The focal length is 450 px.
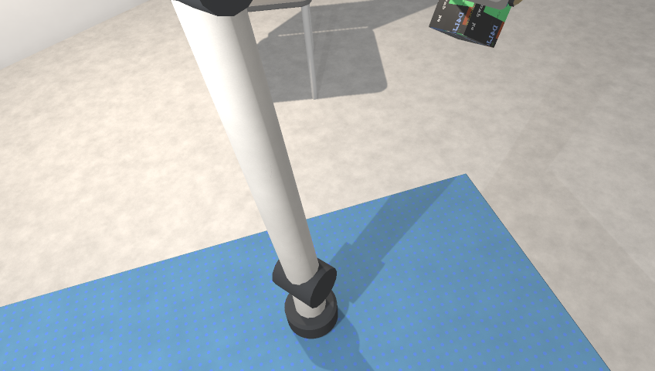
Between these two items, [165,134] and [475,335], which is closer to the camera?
[475,335]

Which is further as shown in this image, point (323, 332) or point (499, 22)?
point (499, 22)

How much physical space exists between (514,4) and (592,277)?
1.04 meters

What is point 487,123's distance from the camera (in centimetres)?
182.8

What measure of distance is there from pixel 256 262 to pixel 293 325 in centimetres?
13.9

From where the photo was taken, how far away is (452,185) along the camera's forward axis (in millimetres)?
776

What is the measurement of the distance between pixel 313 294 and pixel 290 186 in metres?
0.18

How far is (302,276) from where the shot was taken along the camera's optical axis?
513mm

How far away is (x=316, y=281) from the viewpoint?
0.52 m

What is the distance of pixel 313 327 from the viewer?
58.7 centimetres

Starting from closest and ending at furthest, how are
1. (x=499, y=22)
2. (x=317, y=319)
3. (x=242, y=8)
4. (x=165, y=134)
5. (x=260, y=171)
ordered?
(x=242, y=8)
(x=260, y=171)
(x=317, y=319)
(x=499, y=22)
(x=165, y=134)

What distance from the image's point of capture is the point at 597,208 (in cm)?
150.6

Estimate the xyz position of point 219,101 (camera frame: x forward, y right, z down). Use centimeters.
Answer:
(31.3, -7.5, -5.8)

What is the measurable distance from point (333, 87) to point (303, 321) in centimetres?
160.1

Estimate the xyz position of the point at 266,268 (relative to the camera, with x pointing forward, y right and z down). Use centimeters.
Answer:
(69.1, -9.3, 12.7)

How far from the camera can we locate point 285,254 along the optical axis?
47.5cm

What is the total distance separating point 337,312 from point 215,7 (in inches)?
18.70

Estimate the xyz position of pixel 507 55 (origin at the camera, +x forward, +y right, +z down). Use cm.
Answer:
(213.9, 85.3, -61.5)

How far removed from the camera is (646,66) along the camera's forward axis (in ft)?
6.57

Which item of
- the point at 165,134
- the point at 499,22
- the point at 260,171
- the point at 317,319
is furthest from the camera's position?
the point at 165,134

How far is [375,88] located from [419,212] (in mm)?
1383

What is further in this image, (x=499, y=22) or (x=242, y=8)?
(x=499, y=22)

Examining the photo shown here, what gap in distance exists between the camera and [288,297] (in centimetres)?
61.7
